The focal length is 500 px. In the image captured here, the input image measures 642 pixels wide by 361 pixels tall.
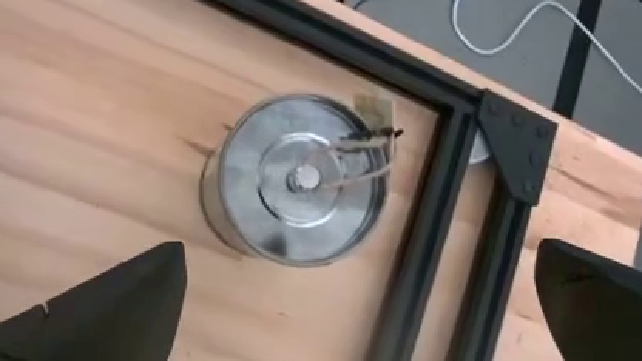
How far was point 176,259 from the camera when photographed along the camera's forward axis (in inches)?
3.88

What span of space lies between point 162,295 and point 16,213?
0.697 feet

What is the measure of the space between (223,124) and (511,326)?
23.3cm

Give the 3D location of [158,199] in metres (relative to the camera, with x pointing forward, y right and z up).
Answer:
(0.281, -0.092, -0.011)

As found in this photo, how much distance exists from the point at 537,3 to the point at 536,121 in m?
1.29

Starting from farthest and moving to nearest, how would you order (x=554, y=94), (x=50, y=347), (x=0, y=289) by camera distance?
(x=554, y=94), (x=0, y=289), (x=50, y=347)

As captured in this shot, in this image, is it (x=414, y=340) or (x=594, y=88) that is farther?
(x=594, y=88)

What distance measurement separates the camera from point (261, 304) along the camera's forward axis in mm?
294

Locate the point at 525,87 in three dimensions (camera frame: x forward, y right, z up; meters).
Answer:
(1.397, 0.571, 0.261)

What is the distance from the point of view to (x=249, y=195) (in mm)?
215

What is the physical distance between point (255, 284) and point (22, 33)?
18.9 cm

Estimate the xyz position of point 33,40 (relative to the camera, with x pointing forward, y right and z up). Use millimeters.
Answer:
(269, -157, 76)

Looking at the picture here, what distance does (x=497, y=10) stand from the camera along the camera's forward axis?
4.568 ft

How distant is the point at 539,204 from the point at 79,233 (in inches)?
11.80

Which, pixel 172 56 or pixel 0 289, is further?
pixel 172 56

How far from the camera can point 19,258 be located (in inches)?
10.15

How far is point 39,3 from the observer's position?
0.893 feet

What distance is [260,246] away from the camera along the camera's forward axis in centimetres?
21.5

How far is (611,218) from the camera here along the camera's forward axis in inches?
14.90

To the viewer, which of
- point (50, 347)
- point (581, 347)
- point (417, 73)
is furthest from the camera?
point (417, 73)

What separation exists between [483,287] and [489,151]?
87mm

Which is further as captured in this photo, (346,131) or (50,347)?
(346,131)

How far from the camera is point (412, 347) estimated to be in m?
0.30
